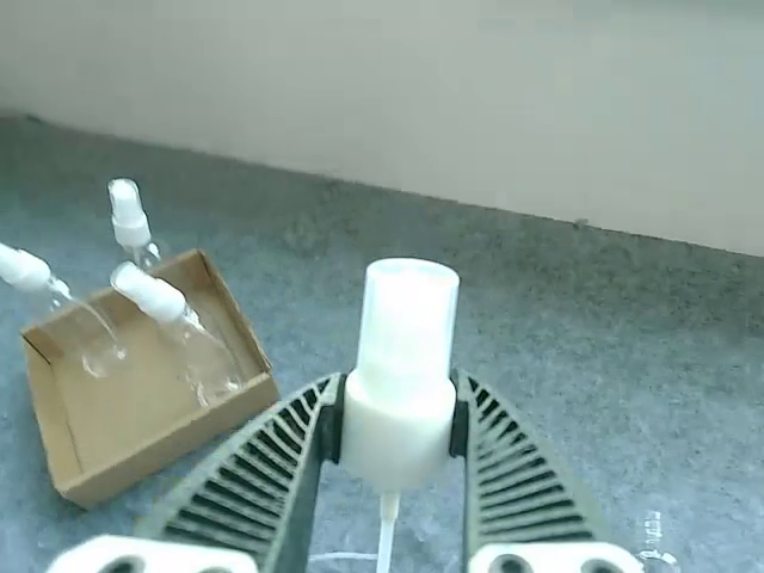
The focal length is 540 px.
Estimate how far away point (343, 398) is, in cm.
12.5
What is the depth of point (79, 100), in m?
0.622
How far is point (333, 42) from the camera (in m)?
0.462
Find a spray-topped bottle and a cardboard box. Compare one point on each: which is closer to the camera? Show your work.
Spray-topped bottle: at (128, 215), depth ≈ 36.8 cm
Cardboard box: at (115, 429), depth ≈ 41.1 cm
Depths: 36.8 < 41.1
Closer to the camera: spray-topped bottle
